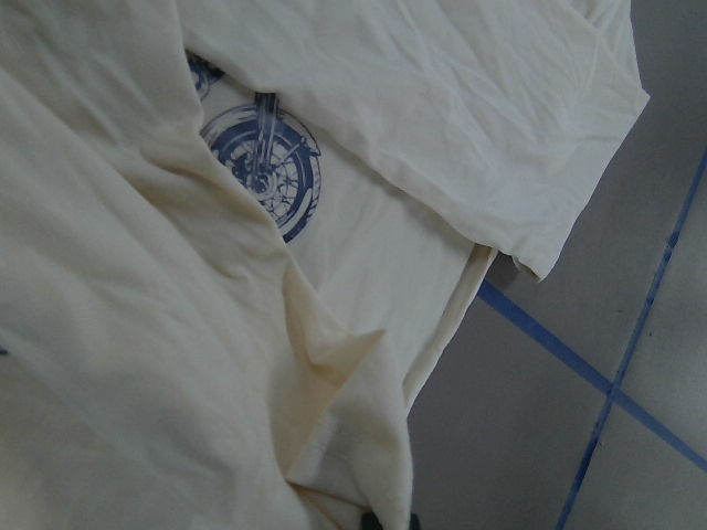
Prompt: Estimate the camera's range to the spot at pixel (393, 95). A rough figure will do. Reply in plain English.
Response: The range from the camera to the spot at pixel (393, 95) is 22 cm.

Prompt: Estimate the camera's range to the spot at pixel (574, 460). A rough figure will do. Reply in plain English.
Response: The range from the camera to the spot at pixel (574, 460) is 36 cm.

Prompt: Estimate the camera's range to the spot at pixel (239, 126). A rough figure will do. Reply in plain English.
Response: The range from the camera to the spot at pixel (239, 126) is 19 cm.

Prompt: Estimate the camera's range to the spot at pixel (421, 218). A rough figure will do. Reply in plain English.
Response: The range from the camera to the spot at pixel (421, 218) is 24 cm.

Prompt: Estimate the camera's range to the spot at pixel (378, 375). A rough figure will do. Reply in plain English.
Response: The range from the camera to the spot at pixel (378, 375) is 18 cm.

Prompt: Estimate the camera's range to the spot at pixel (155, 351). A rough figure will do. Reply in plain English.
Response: The range from the camera to the spot at pixel (155, 351) is 15 cm.

